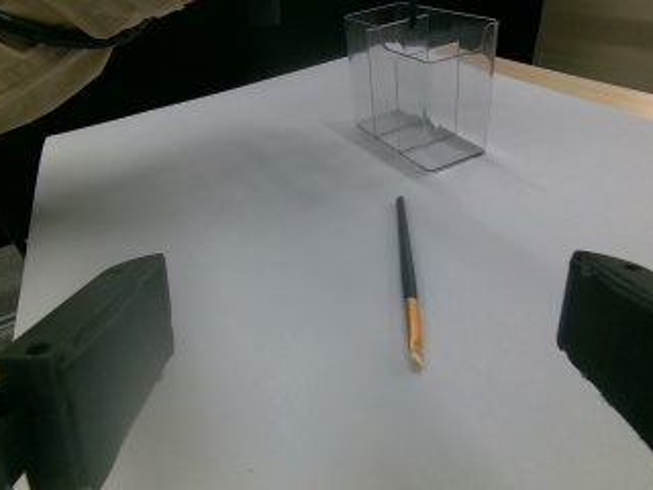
Is the spot at (535, 276) nearer to the camera than the spot at (137, 331), or the other way round? spot at (137, 331)
In terms of depth, which comes first from the camera: the spot at (294, 303) or the spot at (360, 135)? spot at (294, 303)
Which sits further from the lens, the spot at (276, 286) or the spot at (551, 350)? spot at (276, 286)
Can you tell how far the spot at (235, 393) is from the camera? Give it in cm. 21
Using depth, how far is the spot at (276, 286) from the spot at (551, 350)? Give it in cm. 15
